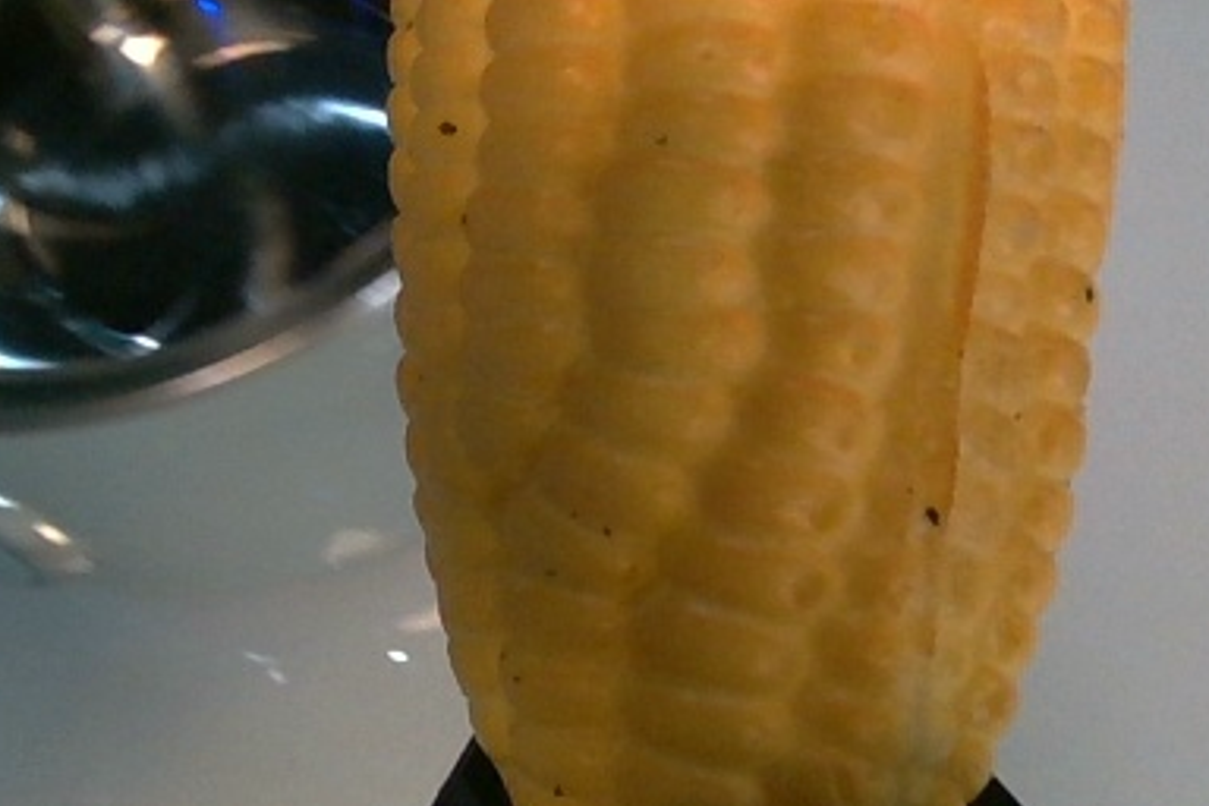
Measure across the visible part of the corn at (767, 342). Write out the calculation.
True size ≈ 4.1 cm
Endpoints: (402, 324), (1085, 359)
Size in the image = √((1085 - 402)² + (359 - 324)²) = 684 px
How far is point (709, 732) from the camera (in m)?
0.065
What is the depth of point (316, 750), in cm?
33.3
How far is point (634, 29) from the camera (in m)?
0.067
